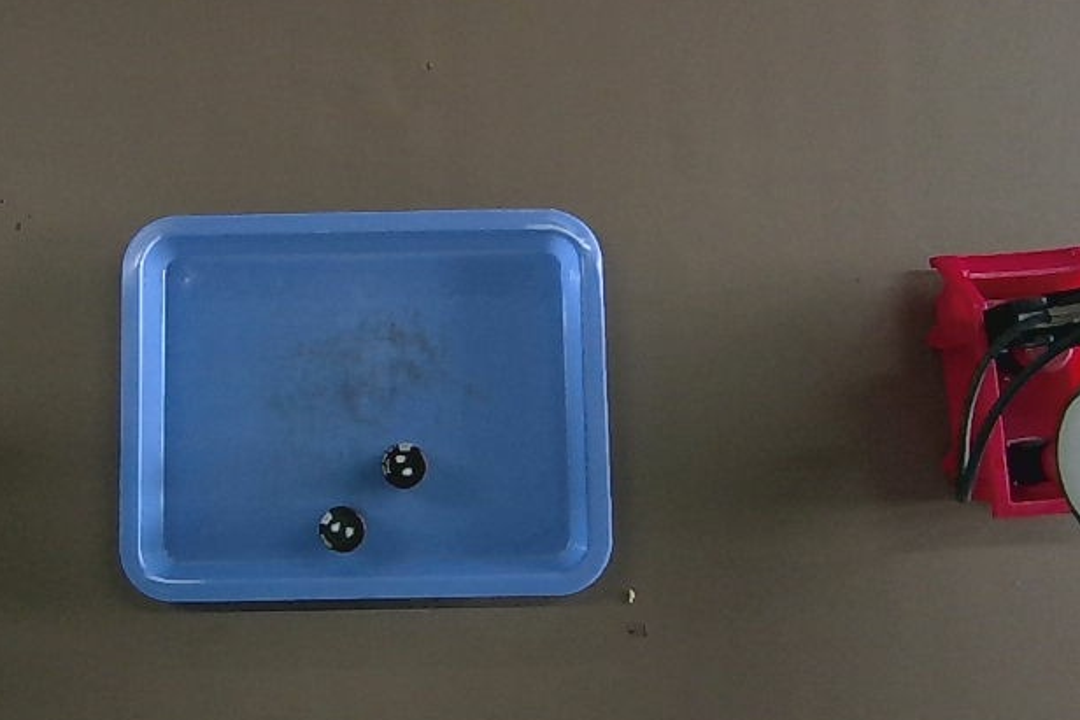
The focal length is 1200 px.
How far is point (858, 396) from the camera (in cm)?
84.9
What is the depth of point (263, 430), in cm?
84.8
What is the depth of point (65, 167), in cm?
87.6
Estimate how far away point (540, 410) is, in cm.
84.7
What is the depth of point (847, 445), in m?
0.845
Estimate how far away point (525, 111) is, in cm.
87.8
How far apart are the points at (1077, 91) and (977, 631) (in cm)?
39.7
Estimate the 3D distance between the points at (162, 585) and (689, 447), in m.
0.378
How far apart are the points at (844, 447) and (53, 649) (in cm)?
57.2
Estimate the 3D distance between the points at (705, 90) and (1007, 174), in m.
0.226
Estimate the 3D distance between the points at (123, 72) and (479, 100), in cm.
26.2
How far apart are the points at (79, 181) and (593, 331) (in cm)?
38.6
